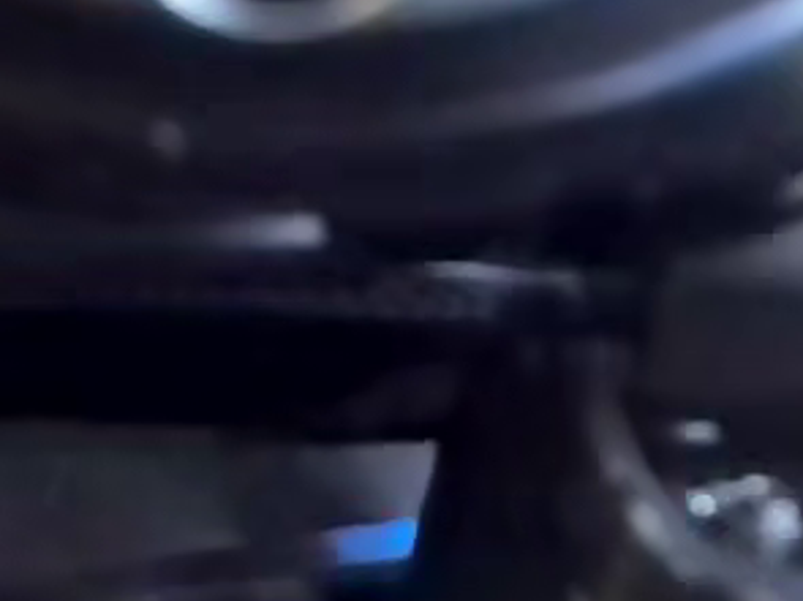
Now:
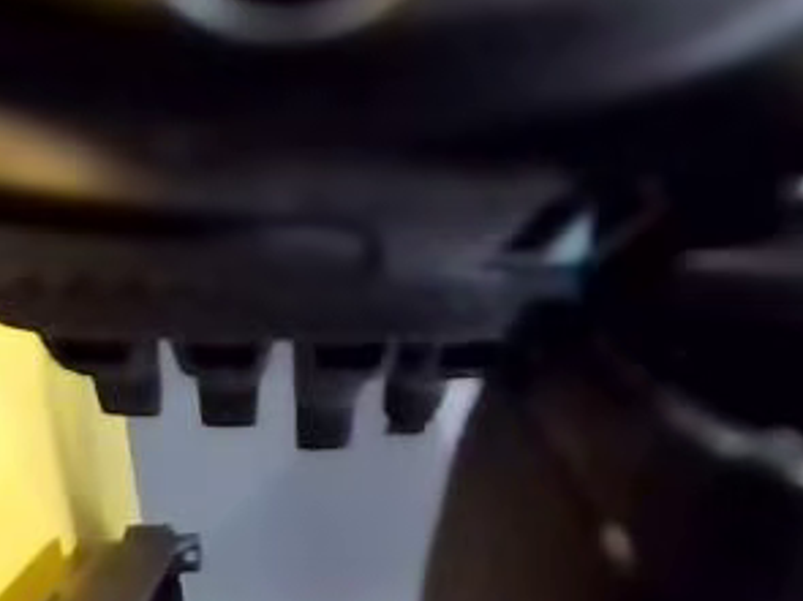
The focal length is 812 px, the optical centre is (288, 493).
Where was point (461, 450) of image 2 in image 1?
moved
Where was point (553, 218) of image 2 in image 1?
on the gripper
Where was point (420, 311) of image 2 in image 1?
on the gripper
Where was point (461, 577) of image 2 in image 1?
on the gripper
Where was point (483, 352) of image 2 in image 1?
on the gripper
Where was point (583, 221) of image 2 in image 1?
on the gripper
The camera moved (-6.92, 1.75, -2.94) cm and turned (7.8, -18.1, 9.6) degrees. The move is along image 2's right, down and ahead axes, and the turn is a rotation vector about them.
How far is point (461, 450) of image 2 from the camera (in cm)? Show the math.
Match in image 1: it moved, so can't triangulate
Estimated depth ≈ 6.5 cm
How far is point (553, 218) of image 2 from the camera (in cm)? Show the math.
Match in image 1: it moves with the camera, so can't triangulate
Estimated depth ≈ 5.0 cm
